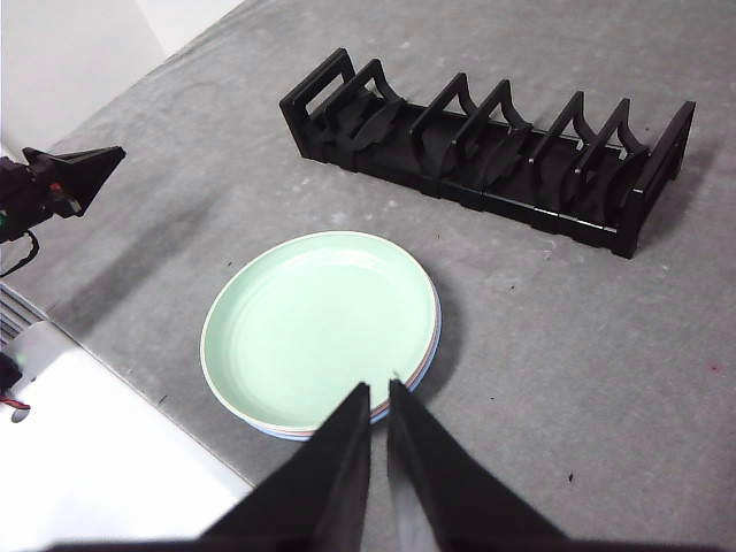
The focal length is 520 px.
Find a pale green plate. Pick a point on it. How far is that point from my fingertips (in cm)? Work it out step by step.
Where the fingertips would meet: at (381, 398), depth ~ 12.3 cm
Pale green plate: at (334, 311), depth ~ 47.6 cm
Ahead = object depth - fingertip depth = 47.6 - 12.3 = 35.3 cm
Right of the fingertips ~ -4.1 cm
Down from the fingertips ~ 0.4 cm
Straight-line distance = sqrt(ahead**2 + right**2 + down**2) = sqrt(35.3**2 + (-4.1)**2 + 0.4**2) = 35.5 cm
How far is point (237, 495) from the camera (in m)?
0.400
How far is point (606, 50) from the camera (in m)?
0.634
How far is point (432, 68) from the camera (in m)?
0.704
